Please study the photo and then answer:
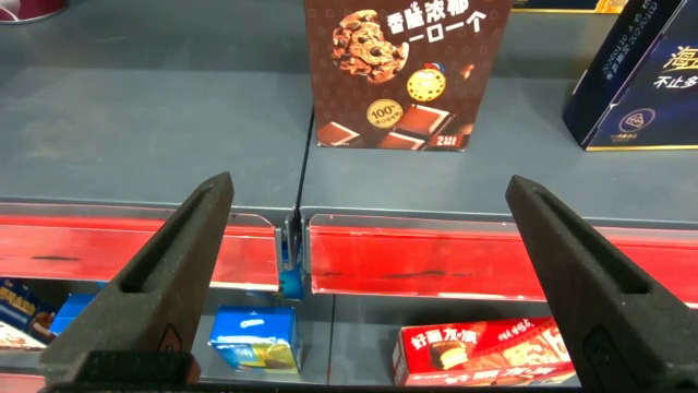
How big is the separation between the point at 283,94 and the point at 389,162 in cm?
9.9

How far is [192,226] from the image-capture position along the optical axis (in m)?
0.092

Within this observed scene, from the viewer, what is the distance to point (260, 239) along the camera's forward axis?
19.7 centimetres

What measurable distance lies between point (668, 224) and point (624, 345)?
163 millimetres

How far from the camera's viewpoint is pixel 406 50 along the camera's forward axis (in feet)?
0.583

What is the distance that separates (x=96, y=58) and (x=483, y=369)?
49.1cm

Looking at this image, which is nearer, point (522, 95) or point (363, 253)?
point (363, 253)

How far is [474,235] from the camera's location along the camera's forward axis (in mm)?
189

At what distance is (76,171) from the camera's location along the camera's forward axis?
21.3 cm

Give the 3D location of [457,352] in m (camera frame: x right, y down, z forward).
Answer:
(0.131, 0.183, 0.420)

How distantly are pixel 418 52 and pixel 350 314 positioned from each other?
1.511ft

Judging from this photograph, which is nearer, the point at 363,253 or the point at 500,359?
the point at 363,253

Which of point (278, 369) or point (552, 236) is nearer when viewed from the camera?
point (552, 236)

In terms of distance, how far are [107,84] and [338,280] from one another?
228 mm

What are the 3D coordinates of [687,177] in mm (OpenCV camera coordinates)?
(197, -12, 204)

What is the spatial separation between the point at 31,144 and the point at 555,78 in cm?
36.7

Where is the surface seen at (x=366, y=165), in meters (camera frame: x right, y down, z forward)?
(0.012, -0.019, 0.212)

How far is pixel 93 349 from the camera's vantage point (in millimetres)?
60

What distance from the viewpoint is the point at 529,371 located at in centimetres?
41.7

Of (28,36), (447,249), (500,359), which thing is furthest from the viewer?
(500,359)

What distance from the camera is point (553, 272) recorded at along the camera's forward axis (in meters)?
0.095

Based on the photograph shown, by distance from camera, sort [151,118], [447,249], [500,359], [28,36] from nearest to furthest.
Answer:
[447,249] < [151,118] < [28,36] < [500,359]

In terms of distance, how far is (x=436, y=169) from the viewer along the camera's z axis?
20.9cm
